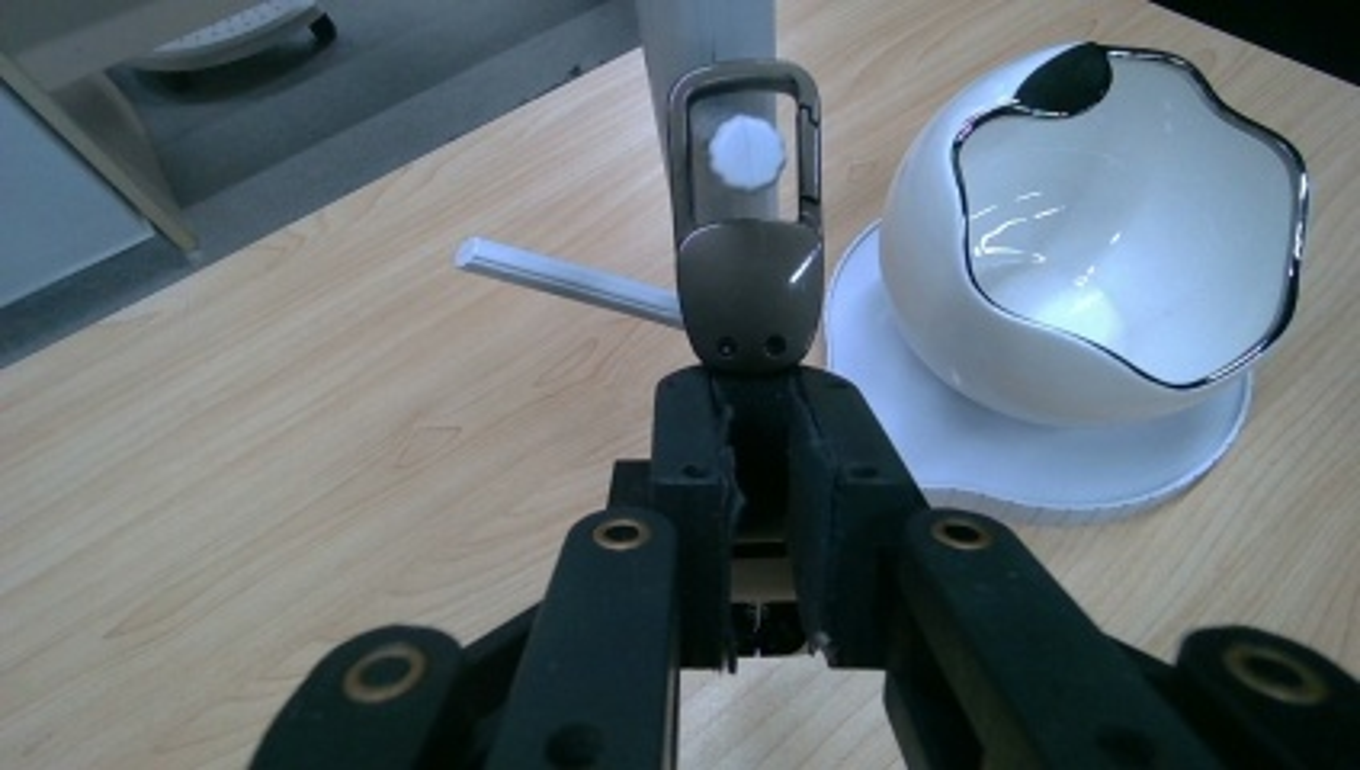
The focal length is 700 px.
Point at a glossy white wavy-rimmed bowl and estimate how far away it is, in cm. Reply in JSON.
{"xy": [1098, 210], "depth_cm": 27.8}
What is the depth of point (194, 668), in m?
0.26
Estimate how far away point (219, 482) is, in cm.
30.7
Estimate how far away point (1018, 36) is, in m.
0.42
